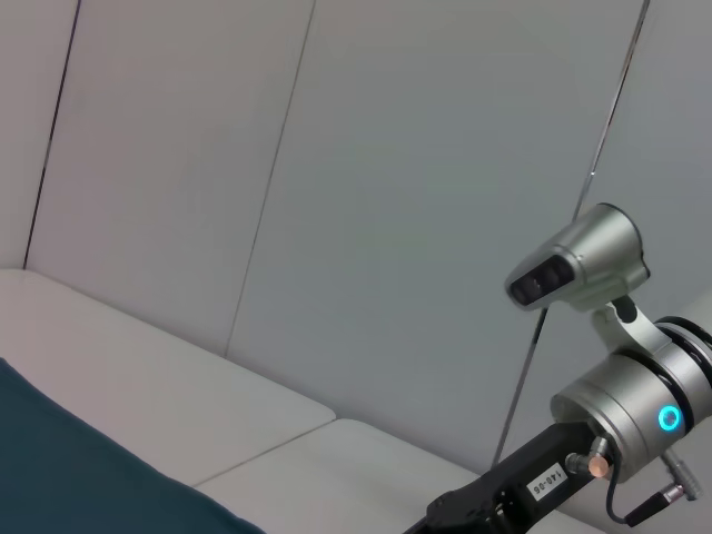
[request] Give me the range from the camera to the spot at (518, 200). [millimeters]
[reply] 768 mm
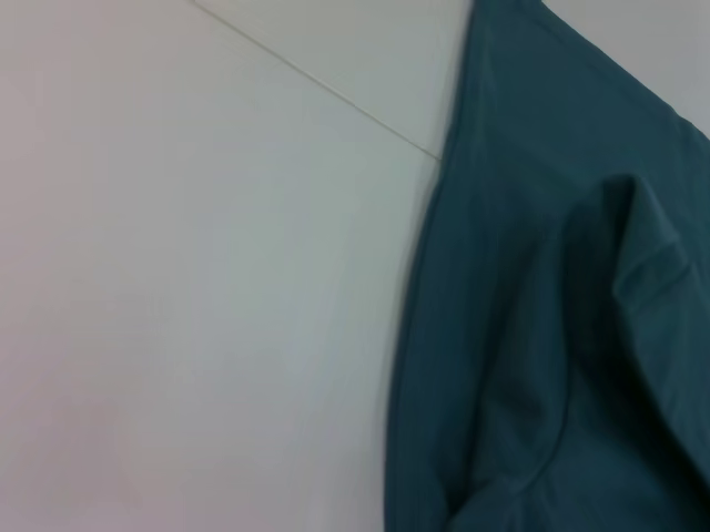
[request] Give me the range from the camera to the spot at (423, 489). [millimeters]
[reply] 222 mm
